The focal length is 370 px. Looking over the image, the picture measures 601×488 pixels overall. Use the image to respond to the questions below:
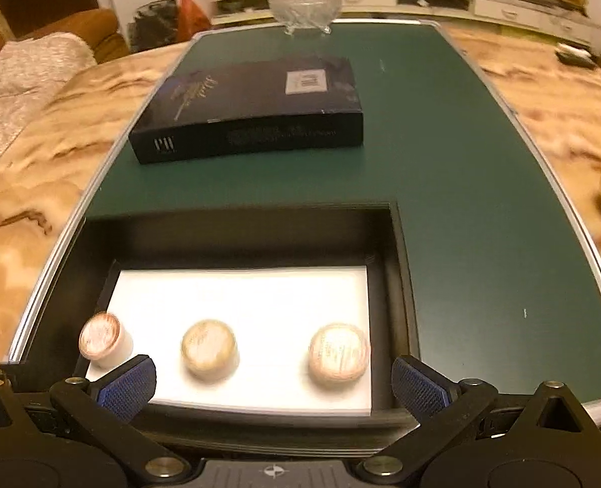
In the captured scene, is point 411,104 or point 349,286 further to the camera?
point 411,104

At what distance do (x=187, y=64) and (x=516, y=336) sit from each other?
70.3 centimetres

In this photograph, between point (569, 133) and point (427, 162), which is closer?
point (427, 162)

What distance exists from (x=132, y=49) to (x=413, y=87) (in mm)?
2080

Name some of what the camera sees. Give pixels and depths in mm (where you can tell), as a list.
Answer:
- marble table (578, 124): 474 mm
- open black box (227, 224): 294 mm
- glass bowl (302, 5)
- green mat (469, 204): 348 mm
- dark box lid (252, 110): 398 mm

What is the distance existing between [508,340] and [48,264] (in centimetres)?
44.6

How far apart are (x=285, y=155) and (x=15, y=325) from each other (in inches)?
14.00

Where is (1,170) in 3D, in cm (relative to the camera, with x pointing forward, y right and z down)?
(53.6, -56.3, -15.3)

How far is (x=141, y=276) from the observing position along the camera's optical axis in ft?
1.042

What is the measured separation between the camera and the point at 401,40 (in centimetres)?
65.6

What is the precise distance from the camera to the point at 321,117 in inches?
15.33

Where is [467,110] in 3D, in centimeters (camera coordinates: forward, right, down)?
(46.5, 23.4, -18.8)

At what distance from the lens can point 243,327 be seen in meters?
0.279

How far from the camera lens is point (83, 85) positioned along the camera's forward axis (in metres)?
0.735

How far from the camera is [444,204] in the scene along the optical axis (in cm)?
34.9

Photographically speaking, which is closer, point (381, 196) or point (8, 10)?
point (381, 196)

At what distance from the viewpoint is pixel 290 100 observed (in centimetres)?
40.6

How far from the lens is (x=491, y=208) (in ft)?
1.122
